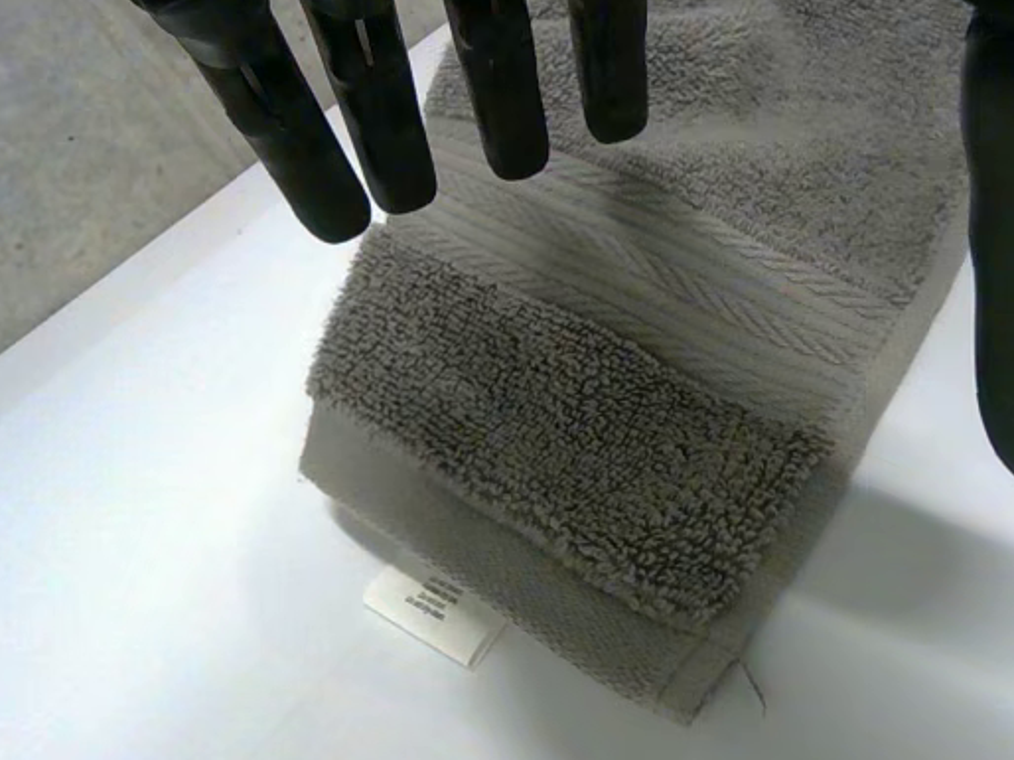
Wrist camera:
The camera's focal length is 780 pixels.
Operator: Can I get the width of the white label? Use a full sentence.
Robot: A gripper closing on the white label needs an opening of about 0.6 in.
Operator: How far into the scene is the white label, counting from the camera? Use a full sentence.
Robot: The range from the camera to the white label is 7.2 in.
